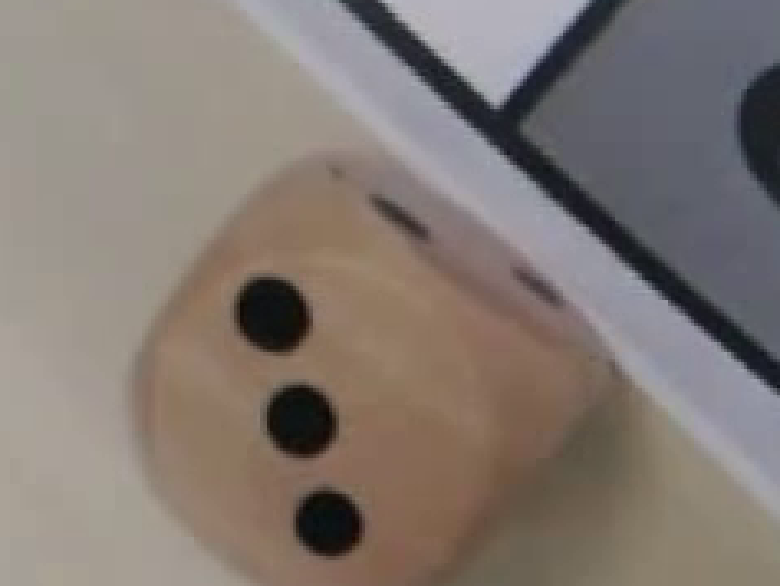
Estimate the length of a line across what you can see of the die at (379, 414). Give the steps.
True span ≈ 2.9 cm
Edge pixels: (195, 262), (494, 509)
Span in the image = √((494 − 195)² + (509 − 262)²) = 388 px
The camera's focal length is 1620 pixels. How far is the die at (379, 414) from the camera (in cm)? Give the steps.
Distance = focal length × true span ÷ span in the image = 1620 × 2.9 ÷ 388 = 12.1 cm
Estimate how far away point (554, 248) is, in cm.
14.5
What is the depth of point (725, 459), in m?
0.147
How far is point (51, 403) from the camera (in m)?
0.153
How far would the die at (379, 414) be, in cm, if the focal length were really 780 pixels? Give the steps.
Distance = focal length × true span ÷ span in the image = 780 × 2.9 ÷ 388 = 5.8 cm
